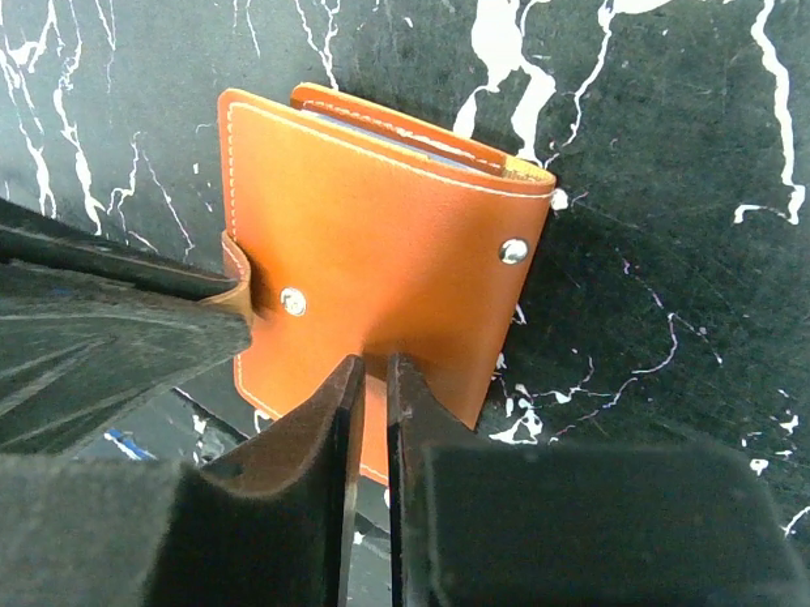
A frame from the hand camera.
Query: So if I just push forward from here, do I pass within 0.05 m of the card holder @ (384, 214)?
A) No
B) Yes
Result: B
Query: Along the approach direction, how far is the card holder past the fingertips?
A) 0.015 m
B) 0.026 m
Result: A
